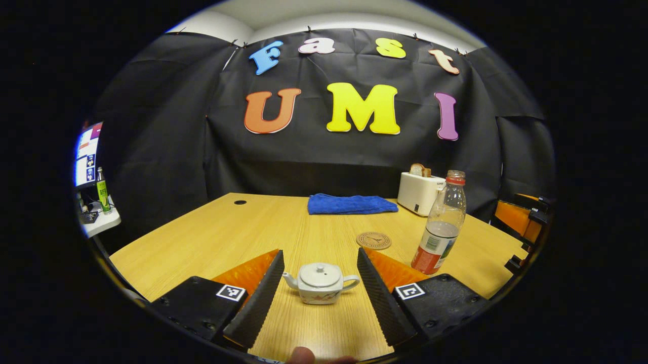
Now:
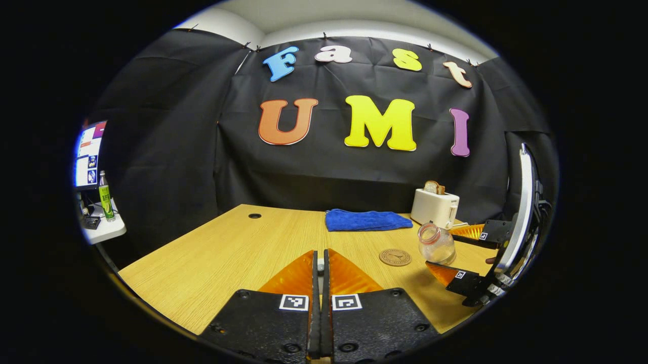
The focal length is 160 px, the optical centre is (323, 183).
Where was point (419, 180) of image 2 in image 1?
[405, 163]
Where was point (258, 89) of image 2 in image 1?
[244, 83]
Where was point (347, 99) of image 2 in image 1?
[329, 86]
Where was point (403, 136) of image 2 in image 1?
[385, 120]
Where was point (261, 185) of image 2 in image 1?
[248, 173]
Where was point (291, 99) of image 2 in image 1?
[275, 90]
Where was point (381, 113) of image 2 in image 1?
[363, 98]
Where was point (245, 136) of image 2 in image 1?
[232, 127]
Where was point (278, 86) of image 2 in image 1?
[263, 78]
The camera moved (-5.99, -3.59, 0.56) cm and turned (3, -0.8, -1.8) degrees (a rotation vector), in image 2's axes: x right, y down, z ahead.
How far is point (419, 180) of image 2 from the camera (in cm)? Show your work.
In image 1: (405, 163)
Lens distortion: too large to triangulate
Estimated depth: about 64.0 cm
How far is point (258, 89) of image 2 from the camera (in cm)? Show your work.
In image 1: (244, 83)
Lens distortion: too large to triangulate
Estimated depth: about 70.3 cm
